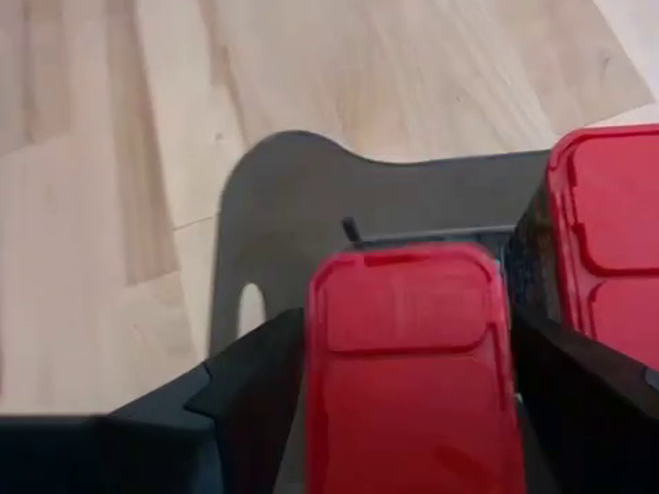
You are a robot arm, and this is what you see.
The gripper needs to line up with the handle cut-out; what side-to-side move does that take, in millimeters? No need to be exact. Say it as you would aloud. Left sixty-four millimetres
How far off is the red tin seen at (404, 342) from the hand's fingertips, in millimeters? No need to be exact. Say it as you would aloud. Fifteen millimetres
Side offset from my fingertips to the lid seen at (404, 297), in millimeters? No need to be exact. Say it as you would aloud. Left two millimetres
Compute the distance along the gripper's forward axis from the finger tips to the handle cut-out. Answer in millimeters. No need to be exact. Say it as you would aloud. Eighty-five millimetres
What is the depth value of the lid, in millimeters? No need to be exact. Say it as you would aloud. Ninety-nine millimetres
My hand camera: how far up or down to the lid from my aim, in millimeters? No need to be exact. Say it as you would aloud. Up eleven millimetres
